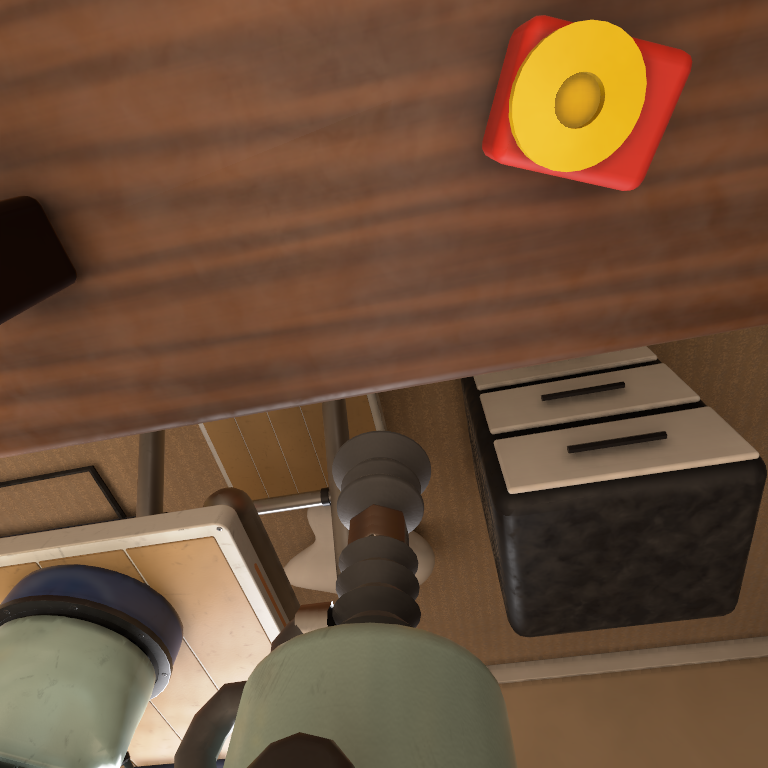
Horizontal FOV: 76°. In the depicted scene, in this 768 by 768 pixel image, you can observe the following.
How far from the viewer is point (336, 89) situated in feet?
1.394

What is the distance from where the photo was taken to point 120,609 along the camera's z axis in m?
0.434

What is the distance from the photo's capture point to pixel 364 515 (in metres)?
0.103

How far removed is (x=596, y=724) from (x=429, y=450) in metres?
1.360

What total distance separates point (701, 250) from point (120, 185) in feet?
1.887

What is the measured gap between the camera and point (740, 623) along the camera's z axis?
6.618 feet

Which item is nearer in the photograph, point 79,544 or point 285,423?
point 79,544

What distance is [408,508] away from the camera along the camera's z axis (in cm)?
10.8

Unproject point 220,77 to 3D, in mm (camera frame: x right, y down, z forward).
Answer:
(-142, -266, 422)

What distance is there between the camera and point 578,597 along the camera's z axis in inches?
40.66

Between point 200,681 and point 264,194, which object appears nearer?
point 264,194

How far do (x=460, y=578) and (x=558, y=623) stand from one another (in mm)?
862

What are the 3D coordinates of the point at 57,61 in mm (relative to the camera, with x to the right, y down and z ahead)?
(-280, -277, 417)

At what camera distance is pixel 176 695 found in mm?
562

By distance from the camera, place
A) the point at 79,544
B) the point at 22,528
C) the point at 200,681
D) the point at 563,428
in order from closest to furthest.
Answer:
the point at 79,544 < the point at 200,681 < the point at 563,428 < the point at 22,528

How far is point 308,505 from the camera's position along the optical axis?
0.973 m

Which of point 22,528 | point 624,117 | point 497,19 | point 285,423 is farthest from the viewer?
point 22,528

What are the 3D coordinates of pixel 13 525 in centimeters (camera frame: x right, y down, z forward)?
(-136.5, 52.1, 179.3)

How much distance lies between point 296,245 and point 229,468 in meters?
1.111

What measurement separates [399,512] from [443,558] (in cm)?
186.9

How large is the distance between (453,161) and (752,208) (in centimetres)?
29.3

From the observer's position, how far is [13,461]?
1642mm
